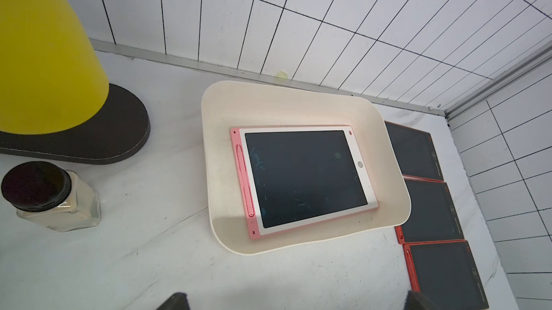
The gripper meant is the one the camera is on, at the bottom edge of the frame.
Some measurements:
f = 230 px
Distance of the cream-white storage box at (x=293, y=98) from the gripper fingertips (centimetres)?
38.3 centimetres
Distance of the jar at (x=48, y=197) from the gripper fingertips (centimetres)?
25.1 centimetres
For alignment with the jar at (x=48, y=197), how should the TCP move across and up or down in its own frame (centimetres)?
left by 22.1 centimetres, down by 2.6 centimetres
